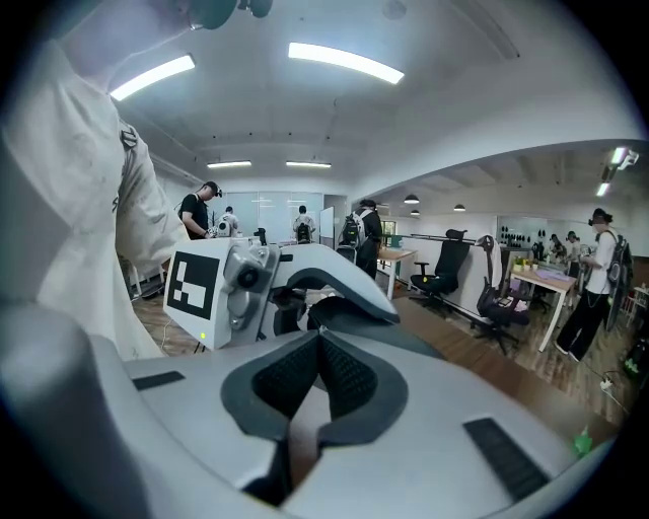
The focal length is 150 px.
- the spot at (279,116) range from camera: 2.69 meters.
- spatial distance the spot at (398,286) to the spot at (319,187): 4.05 meters.
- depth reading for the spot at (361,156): 4.30 meters.
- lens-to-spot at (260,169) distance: 4.59 meters.
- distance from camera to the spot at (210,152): 3.69 meters.
